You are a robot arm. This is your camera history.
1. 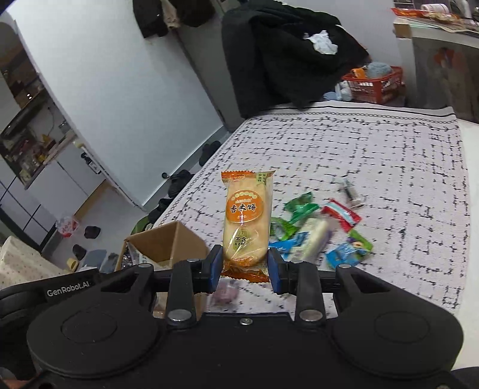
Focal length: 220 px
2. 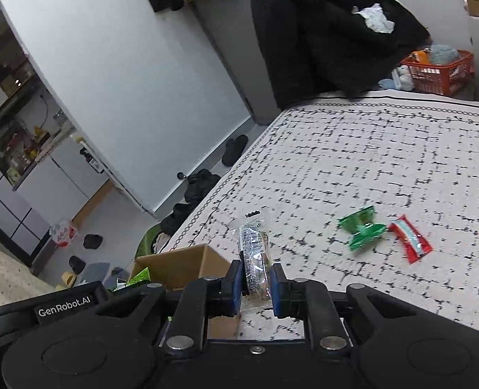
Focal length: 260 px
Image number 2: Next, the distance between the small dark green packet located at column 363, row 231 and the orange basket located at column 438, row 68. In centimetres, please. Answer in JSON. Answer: {"estimate_cm": 41.6}
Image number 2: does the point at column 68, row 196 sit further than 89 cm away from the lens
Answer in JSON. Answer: {"estimate": true}
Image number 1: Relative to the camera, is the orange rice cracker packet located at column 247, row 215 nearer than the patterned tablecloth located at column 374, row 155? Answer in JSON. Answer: {"estimate": true}
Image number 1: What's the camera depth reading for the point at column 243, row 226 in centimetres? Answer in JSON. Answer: {"estimate_cm": 14.4}
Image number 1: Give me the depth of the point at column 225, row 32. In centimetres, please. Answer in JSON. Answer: {"estimate_cm": 58.8}
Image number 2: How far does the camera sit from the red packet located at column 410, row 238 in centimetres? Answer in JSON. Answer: {"estimate_cm": 26.1}
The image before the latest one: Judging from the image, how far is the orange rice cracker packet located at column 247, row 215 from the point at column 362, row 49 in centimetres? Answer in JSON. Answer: {"estimate_cm": 80.3}
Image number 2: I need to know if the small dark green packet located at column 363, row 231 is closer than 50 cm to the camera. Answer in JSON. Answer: {"estimate": true}
